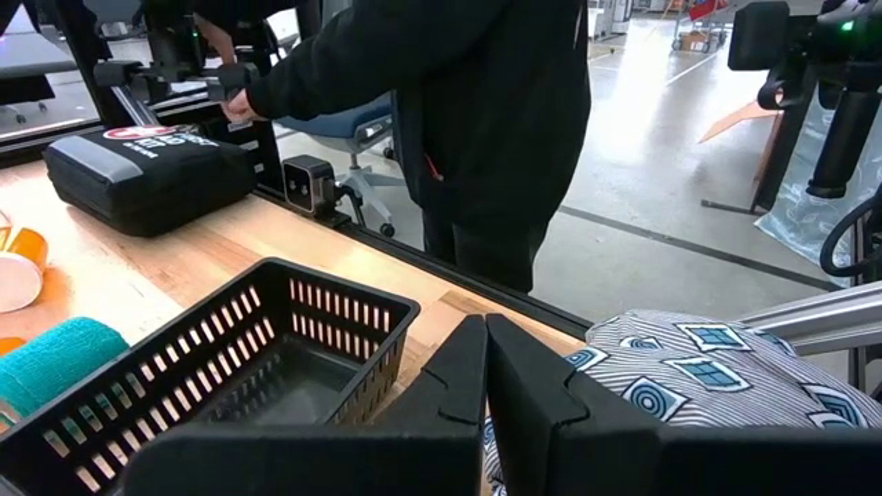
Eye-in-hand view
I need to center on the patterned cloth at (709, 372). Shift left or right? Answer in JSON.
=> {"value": "right"}
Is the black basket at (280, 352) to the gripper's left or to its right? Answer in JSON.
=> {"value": "left"}
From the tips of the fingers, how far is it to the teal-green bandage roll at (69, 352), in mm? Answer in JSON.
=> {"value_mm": 239}
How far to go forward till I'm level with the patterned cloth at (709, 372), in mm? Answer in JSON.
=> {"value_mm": 53}
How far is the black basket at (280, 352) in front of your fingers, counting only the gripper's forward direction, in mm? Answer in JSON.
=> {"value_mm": 143}
